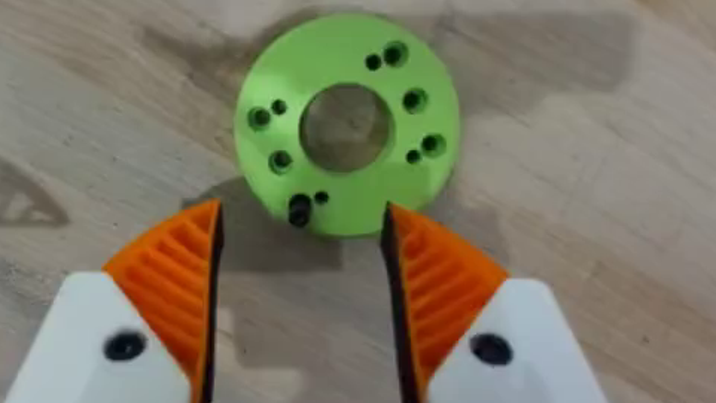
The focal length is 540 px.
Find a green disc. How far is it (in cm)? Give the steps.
Pixel: (353, 49)
Endpoints: (247, 178), (446, 69)
Apparent size = √((446 - 247)² + (178 - 69)²) = 227 px
True size ≈ 9.0 cm
Depth = focal length × true size / apparent size = 540 × 9.0 / 227 = 21.4 cm
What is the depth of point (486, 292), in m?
0.14
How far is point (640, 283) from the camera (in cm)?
24.7
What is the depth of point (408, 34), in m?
0.21
